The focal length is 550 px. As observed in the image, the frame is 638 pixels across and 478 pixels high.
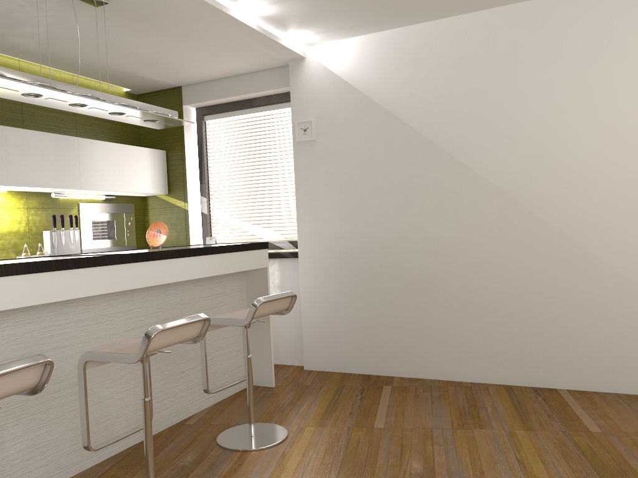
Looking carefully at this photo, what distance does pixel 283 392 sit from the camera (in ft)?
13.6

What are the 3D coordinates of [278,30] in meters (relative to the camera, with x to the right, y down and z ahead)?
(-0.31, -1.60, 4.23)

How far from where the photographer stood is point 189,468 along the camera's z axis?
9.46 feet

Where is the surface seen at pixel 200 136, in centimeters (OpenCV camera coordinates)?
(-118, -102, 550)

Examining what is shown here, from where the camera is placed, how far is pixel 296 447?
3.10 metres

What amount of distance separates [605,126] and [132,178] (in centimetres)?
387

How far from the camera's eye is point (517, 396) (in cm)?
380

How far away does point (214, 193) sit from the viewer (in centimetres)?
551

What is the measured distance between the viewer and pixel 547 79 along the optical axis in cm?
387

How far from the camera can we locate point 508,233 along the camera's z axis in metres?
4.02

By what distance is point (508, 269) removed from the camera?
4.03m

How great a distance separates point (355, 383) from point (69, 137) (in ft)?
9.87

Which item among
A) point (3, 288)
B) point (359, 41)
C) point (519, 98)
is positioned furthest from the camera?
point (359, 41)

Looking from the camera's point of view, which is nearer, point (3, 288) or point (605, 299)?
point (3, 288)

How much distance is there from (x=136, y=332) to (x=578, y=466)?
8.18 feet

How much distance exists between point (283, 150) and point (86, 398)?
3.21 m

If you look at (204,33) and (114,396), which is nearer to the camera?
(114,396)

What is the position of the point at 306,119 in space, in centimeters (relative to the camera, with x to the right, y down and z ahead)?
(-10, -101, 466)

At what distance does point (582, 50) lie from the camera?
376cm

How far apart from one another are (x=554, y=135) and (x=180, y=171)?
3.39 m

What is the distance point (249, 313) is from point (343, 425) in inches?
39.3

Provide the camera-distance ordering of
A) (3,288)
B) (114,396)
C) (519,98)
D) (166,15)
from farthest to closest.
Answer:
(519,98) > (166,15) > (114,396) > (3,288)

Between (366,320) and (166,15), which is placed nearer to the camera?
(166,15)
